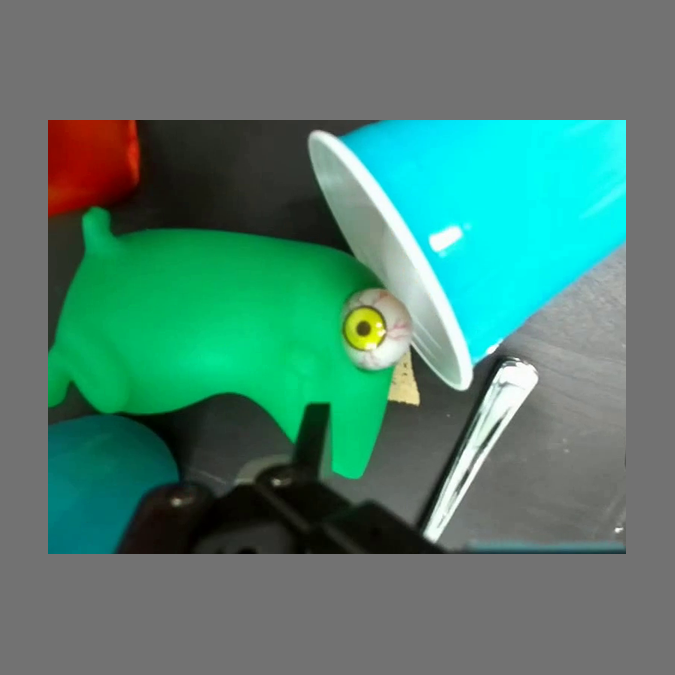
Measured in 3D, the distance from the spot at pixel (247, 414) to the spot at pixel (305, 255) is 88 millimetres.
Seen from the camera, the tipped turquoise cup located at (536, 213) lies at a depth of 152 millimetres.
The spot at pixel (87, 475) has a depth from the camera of 185 millimetres.
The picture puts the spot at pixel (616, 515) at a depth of 243 millimetres.
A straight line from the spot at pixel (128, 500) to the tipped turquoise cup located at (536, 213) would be 161 millimetres long.
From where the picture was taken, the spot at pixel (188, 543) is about 95 millimetres away.
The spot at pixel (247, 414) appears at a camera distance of 249 millimetres.
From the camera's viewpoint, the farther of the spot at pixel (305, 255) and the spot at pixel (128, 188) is the spot at pixel (128, 188).
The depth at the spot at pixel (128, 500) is 193 millimetres.
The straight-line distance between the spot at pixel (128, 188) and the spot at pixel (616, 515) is 256 millimetres.
